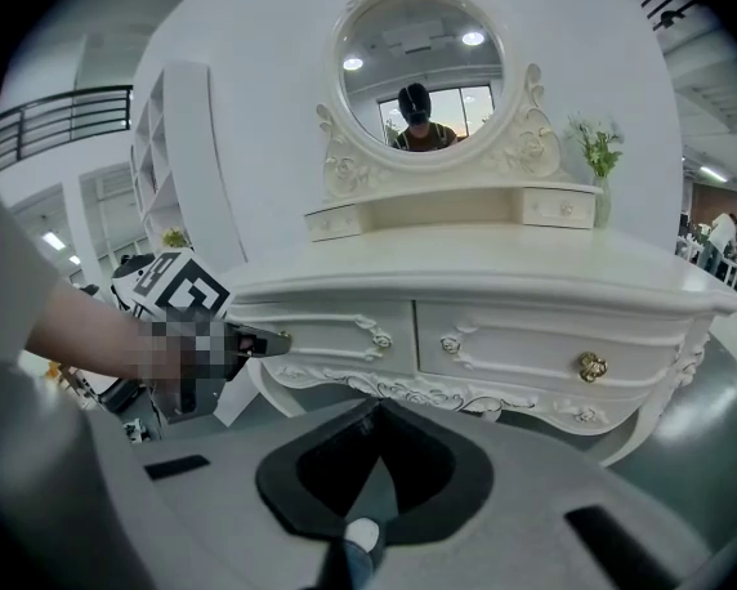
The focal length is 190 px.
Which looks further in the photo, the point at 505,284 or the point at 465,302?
the point at 465,302

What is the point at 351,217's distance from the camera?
482 mm

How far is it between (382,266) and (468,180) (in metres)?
0.407

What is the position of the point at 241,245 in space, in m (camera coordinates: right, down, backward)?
(-0.690, -0.272, -0.948)

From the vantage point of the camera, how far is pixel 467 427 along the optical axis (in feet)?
0.218

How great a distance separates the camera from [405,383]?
0.272 m

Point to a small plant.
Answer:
(593, 147)

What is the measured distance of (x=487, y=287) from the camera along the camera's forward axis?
0.494 ft

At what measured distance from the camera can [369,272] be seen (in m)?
0.205

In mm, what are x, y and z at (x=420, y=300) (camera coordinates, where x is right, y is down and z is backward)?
(56, 6, -204)

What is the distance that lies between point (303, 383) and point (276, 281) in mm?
223

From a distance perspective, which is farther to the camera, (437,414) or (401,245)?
(401,245)

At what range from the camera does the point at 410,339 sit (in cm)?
23.7

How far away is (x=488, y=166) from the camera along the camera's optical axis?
0.385 meters

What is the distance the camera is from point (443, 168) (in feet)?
1.411

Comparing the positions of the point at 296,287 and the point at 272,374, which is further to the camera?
the point at 272,374

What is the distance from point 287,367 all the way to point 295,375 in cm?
2.2

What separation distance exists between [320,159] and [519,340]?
727mm
